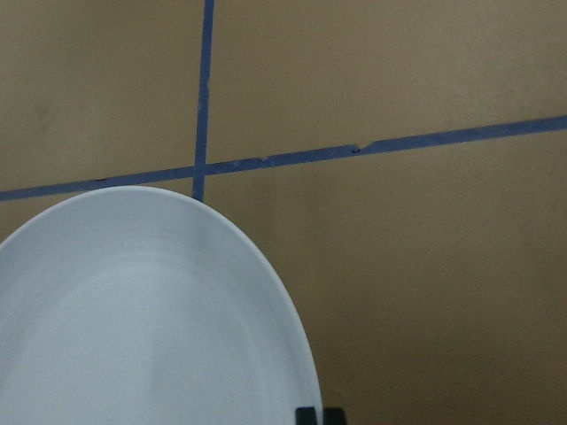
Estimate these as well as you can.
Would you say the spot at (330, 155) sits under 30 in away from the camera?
Yes
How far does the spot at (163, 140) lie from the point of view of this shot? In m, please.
That's 0.361 m.
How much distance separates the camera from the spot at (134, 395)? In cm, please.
The camera is 19.6 cm from the spot at (134, 395).
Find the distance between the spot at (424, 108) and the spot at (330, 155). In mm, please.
Looks like 77 mm.
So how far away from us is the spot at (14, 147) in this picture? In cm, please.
41.0 cm.
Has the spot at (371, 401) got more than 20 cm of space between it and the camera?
Yes
